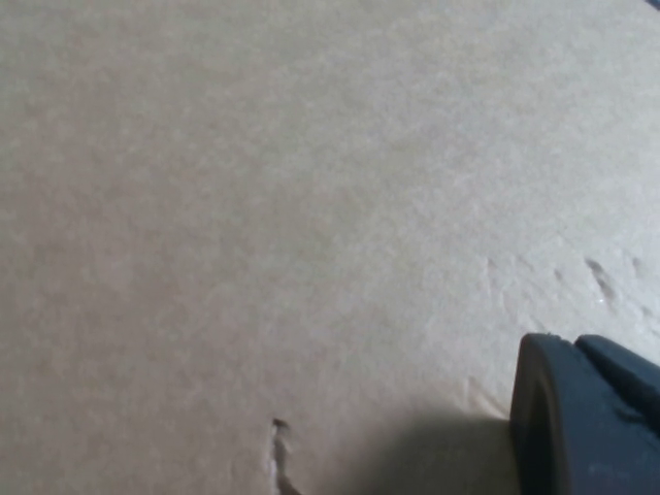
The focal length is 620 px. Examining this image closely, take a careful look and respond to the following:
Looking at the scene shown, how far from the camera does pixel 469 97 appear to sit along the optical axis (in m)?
0.233

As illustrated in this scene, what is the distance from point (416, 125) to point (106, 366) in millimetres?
131

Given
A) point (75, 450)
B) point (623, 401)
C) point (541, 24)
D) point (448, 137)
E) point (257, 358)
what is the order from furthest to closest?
point (541, 24), point (448, 137), point (257, 358), point (75, 450), point (623, 401)

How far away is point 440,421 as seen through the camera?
0.482 ft

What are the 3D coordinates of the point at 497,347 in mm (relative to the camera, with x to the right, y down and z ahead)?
(46, 24, 166)

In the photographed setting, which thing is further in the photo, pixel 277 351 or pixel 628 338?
pixel 628 338

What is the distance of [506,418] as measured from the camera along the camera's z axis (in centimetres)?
15.3

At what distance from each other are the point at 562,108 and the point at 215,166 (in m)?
0.149

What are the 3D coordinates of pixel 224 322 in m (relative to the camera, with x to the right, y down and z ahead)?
(-0.023, 0.015, 0.144)

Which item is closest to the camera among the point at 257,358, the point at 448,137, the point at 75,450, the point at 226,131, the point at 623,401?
the point at 623,401

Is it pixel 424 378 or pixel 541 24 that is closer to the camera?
pixel 424 378

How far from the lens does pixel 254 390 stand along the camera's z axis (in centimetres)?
13.7

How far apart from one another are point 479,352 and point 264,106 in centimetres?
9.7

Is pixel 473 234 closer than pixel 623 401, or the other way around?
pixel 623 401

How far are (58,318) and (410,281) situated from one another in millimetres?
88

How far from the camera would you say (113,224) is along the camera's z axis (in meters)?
0.151

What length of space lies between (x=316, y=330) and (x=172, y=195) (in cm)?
5.1

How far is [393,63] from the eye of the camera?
230 mm

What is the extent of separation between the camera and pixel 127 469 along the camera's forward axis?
0.392 feet

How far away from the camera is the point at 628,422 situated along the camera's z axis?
0.283 ft

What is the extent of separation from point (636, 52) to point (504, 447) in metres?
0.230

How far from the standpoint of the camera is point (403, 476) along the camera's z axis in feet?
0.445

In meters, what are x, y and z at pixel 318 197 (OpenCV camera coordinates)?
(-0.001, -0.016, 0.177)
